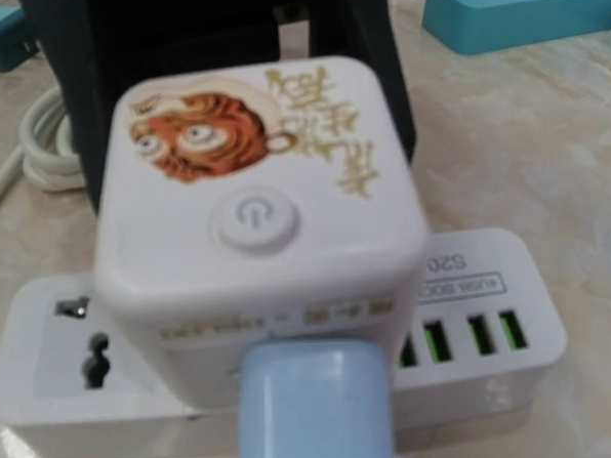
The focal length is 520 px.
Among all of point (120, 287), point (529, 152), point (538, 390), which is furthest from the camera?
point (529, 152)

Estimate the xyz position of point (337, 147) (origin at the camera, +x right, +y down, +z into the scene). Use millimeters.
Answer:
(6, -14, 92)

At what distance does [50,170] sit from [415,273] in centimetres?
17.1

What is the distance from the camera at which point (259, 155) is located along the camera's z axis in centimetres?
9.1

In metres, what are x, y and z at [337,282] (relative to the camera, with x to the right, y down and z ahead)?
(0.005, 0.008, 0.079)

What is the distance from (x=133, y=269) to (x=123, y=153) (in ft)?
0.085

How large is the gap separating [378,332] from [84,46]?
85 millimetres

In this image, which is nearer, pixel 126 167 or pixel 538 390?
pixel 126 167

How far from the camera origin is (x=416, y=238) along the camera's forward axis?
81 mm

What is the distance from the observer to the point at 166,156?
92 mm

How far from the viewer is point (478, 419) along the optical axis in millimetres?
148

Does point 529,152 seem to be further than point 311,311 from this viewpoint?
Yes

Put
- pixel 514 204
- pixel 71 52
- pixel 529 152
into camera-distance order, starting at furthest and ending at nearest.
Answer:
pixel 529 152 → pixel 514 204 → pixel 71 52

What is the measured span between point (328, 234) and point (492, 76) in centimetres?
23.2

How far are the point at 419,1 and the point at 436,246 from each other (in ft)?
0.814

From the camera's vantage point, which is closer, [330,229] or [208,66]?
[330,229]

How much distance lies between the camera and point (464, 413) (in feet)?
0.468

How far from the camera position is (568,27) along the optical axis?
0.981 feet

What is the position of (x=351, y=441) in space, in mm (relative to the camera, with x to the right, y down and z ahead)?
(7, 33, 78)

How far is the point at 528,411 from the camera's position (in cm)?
14.9

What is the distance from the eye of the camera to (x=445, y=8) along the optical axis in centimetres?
28.3

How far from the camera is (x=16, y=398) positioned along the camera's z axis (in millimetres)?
124

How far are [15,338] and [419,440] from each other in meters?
0.120
